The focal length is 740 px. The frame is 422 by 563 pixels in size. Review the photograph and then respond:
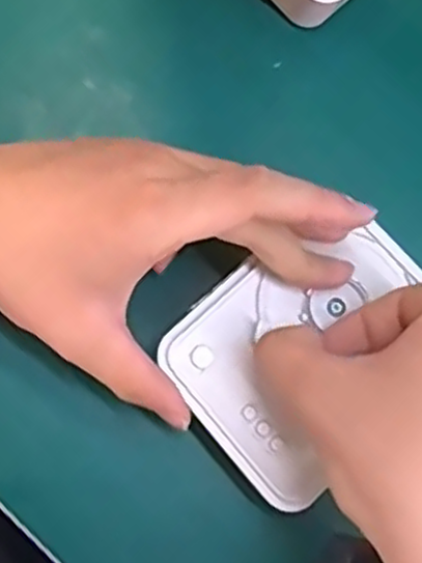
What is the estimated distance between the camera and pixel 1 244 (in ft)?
0.994

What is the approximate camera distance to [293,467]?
0.349m

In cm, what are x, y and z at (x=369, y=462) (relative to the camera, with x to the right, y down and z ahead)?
(5.4, 6.1, 27.2)

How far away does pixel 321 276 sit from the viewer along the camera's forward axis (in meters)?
0.342

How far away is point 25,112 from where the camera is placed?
0.441 meters

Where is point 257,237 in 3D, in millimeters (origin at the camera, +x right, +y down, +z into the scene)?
(21, -20, 329)

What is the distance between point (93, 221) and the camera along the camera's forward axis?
0.966 ft

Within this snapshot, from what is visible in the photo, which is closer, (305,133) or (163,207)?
(163,207)

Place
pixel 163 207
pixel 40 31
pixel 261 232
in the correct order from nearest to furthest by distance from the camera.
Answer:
pixel 163 207 < pixel 261 232 < pixel 40 31

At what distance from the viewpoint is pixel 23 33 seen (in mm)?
424

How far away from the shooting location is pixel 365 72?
493 mm

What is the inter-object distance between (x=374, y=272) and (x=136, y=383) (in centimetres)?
12.6

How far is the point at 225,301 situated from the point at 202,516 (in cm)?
10.9

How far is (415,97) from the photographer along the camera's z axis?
0.500 meters

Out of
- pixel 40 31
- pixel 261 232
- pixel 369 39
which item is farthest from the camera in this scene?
pixel 369 39

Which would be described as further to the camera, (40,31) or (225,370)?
(40,31)

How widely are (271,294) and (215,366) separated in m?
0.043

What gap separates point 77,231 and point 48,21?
0.636 feet

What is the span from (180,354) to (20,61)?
20.8 centimetres

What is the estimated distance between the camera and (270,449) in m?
0.351

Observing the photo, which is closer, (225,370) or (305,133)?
(225,370)

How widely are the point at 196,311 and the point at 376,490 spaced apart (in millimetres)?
123

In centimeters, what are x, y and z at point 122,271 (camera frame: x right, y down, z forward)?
(-3.6, -0.5, 30.3)
